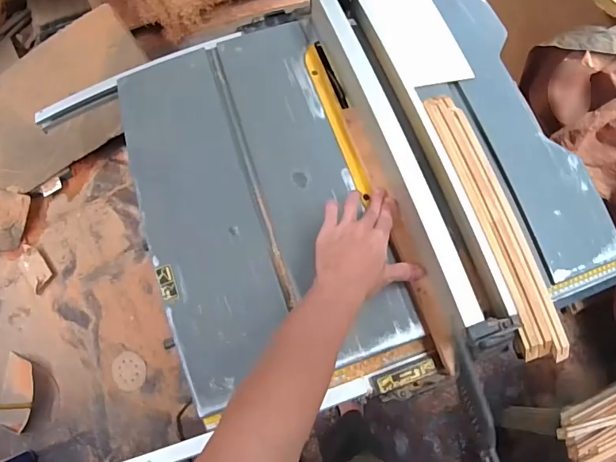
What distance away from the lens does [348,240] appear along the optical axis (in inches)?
22.28

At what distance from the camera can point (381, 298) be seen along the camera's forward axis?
2.039ft

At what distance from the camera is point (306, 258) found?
0.648 m

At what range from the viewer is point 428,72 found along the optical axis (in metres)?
0.713

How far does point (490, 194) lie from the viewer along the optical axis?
641 mm

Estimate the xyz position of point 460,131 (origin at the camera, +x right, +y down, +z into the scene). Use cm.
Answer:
(21.3, -14.9, 67.1)

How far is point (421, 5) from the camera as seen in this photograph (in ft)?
2.577

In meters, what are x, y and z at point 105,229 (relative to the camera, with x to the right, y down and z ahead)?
(-0.737, -0.027, 1.672)

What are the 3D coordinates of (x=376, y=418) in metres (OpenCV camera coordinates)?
(0.206, 0.580, 1.418)

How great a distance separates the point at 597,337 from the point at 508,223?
4.114ft

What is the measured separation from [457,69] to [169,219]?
498 mm

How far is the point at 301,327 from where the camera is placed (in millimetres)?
417

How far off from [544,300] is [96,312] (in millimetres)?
1441

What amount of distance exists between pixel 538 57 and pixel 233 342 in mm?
1101

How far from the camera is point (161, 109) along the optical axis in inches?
28.98

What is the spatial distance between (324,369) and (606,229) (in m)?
0.533

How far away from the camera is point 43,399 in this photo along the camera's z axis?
146.7cm
